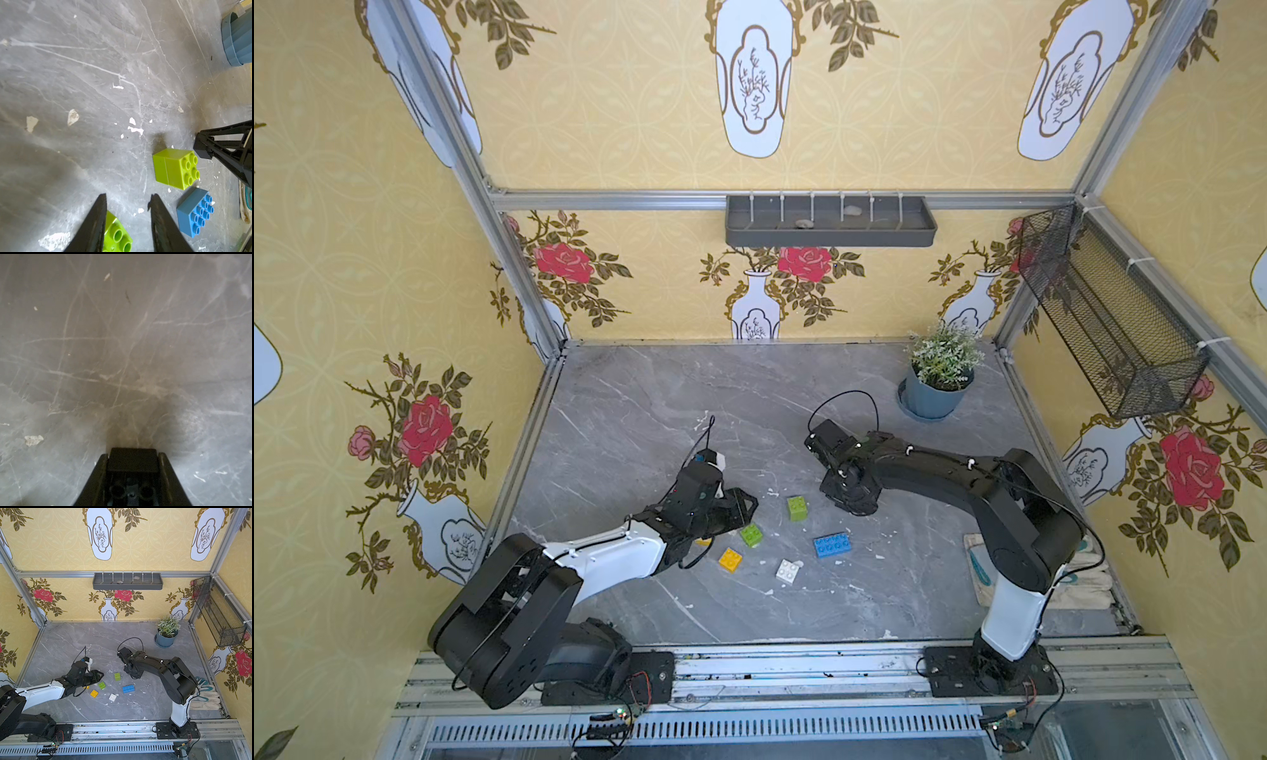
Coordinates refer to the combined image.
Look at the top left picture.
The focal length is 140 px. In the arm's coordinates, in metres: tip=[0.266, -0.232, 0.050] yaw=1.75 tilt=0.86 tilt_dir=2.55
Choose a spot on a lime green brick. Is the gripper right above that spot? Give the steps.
Lime green brick: at (117, 234)
Spot straight below the gripper: (96, 185)
Offset right in the picture ≈ 0.010 m
Offset up in the picture ≈ -0.034 m
Picture right, in the arm's axes = (cos(yaw), sin(yaw)) = (cos(1.75), sin(1.75)) = (-0.178, 0.984)
Picture up, in the arm's axes = (-sin(yaw), cos(yaw)) = (-0.984, -0.178)
Move = offset right × picture right + offset up × picture up = 0.010 × (-0.178, 0.984) + (-0.034) × (-0.984, -0.178) = (0.032, 0.016) m
New position = tip + move = (0.266, -0.232) + (0.032, 0.016) = (0.298, -0.216) m
Distance to move = √(0.032² + 0.016²) = 0.036 m
Lined up (within 0.02 m)? 0.036 ≥ 0.02, so no
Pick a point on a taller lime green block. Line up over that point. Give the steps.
Taller lime green block: at (175, 168)
Spot straight below the gripper: (96, 185)
Offset right in the picture ≈ 0.075 m
Offset up in the picture ≈ 0.010 m
Picture right, in the arm's axes = (cos(yaw), sin(yaw)) = (cos(1.75), sin(1.75)) = (-0.178, 0.984)
Picture up, in the arm's axes = (-sin(yaw), cos(yaw)) = (-0.984, -0.178)
Move = offset right × picture right + offset up × picture up = 0.075 × (-0.178, 0.984) + 0.010 × (-0.984, -0.178) = (-0.023, 0.072) m
New position = tip + move = (0.266, -0.232) + (-0.023, 0.072) = (0.243, -0.160) m
Distance to move = √((-0.023)² + 0.072²) = 0.076 m
Lined up before moving (within 0.02 m)? 0.076 ≥ 0.02, so no
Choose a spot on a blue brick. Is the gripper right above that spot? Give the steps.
Blue brick: at (194, 214)
Spot straight below the gripper: (96, 185)
Offset right in the picture ≈ 0.134 m
Offset up in the picture ≈ -0.056 m
Picture right, in the arm's axes = (cos(yaw), sin(yaw)) = (cos(1.75), sin(1.75)) = (-0.178, 0.984)
Picture up, in the arm's axes = (-sin(yaw), cos(yaw)) = (-0.984, -0.178)
Move = offset right × picture right + offset up × picture up = 0.134 × (-0.178, 0.984) + (-0.056) × (-0.984, -0.178) = (0.031, 0.142) m
New position = tip + move = (0.266, -0.232) + (0.031, 0.142) = (0.297, -0.090) m
Distance to move = √(0.031² + 0.142²) = 0.145 m
Lined up (within 0.02 m)? 0.145 ≥ 0.02, so no
